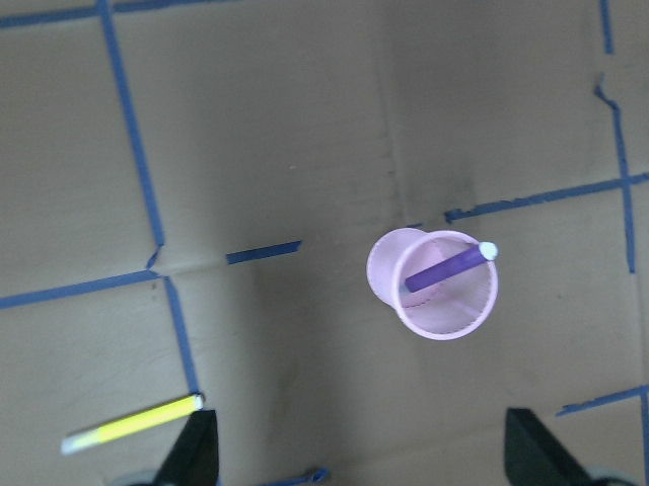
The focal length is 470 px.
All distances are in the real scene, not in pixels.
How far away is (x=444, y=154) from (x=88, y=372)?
1.318 ft

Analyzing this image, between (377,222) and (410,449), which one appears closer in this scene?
(377,222)

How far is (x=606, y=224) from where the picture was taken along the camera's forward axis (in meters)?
0.508

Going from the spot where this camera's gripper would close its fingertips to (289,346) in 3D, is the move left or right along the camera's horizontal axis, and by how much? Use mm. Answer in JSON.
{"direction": "left", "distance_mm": 51}

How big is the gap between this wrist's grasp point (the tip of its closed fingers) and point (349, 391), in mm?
333

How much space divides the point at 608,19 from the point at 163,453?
0.632 meters

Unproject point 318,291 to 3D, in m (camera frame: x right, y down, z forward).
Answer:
(-0.010, 0.048, 0.464)

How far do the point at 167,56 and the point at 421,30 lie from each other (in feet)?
0.788

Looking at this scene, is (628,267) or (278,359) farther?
(628,267)

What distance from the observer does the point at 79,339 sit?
43.4 cm

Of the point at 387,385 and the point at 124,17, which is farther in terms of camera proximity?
the point at 387,385

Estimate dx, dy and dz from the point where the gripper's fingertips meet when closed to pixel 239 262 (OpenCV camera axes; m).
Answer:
(-0.097, -0.039, 0.289)

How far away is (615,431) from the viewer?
0.536 metres

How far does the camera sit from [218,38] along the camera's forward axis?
42.7cm

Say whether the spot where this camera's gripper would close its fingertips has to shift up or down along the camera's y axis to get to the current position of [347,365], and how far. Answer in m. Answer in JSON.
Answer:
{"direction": "down", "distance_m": 0.066}

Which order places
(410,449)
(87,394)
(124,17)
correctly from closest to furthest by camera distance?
(124,17)
(87,394)
(410,449)

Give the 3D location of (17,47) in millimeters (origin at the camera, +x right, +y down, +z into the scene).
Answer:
(-268, -169, 401)

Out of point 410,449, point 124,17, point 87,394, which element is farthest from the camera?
point 410,449

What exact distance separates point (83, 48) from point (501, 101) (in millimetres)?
396

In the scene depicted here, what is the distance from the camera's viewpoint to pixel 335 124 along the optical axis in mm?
451

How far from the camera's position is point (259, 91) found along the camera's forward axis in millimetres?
437

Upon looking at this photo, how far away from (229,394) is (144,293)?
0.129 metres

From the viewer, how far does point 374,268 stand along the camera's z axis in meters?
0.441

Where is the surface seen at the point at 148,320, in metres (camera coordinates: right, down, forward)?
(-0.170, 0.073, 0.442)

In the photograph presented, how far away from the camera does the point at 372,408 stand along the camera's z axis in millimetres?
486

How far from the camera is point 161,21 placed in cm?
41.8

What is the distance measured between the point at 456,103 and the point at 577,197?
168mm
